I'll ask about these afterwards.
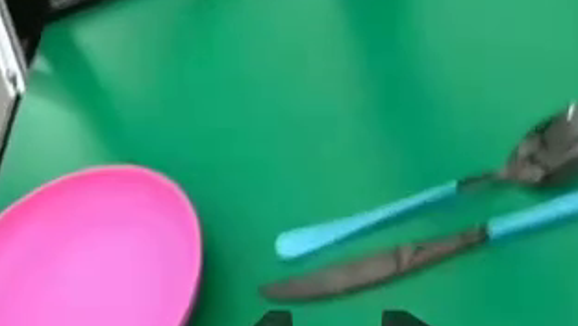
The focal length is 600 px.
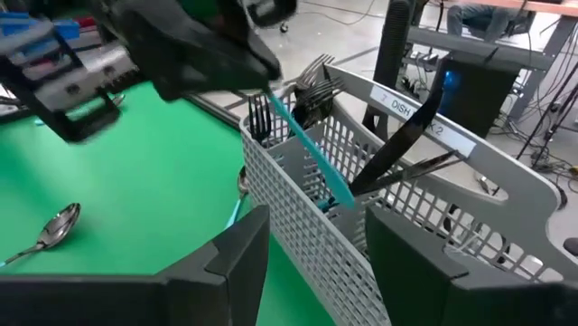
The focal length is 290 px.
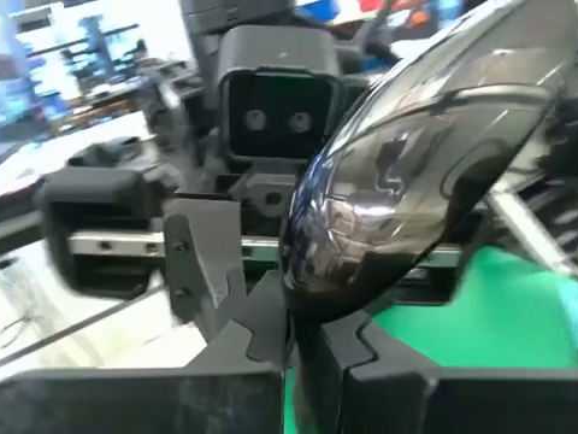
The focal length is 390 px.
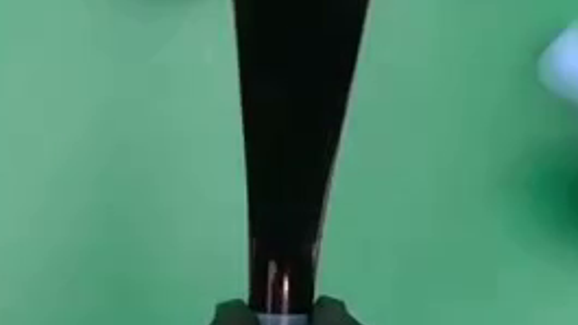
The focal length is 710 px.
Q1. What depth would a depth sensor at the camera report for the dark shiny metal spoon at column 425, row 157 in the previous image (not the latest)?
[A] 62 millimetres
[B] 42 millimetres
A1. [A] 62 millimetres

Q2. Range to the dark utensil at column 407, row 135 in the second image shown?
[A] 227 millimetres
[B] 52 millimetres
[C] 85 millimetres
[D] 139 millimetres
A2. [A] 227 millimetres

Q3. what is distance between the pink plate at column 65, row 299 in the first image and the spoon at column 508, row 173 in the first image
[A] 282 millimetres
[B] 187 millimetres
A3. [A] 282 millimetres

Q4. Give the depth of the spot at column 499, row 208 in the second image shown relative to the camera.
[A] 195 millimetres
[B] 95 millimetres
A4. [A] 195 millimetres

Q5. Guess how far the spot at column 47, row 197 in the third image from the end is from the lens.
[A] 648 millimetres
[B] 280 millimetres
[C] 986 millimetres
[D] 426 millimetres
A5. [D] 426 millimetres

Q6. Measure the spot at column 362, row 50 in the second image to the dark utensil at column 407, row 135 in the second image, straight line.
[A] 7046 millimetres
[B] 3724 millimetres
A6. [B] 3724 millimetres

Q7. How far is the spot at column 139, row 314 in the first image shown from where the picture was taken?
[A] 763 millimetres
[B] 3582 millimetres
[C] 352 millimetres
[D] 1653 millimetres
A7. [C] 352 millimetres

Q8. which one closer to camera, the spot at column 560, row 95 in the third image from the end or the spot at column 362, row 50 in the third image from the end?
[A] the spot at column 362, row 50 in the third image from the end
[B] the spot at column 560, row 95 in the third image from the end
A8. [B] the spot at column 560, row 95 in the third image from the end

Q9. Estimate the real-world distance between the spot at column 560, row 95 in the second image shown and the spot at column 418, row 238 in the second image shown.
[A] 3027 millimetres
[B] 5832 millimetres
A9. [A] 3027 millimetres

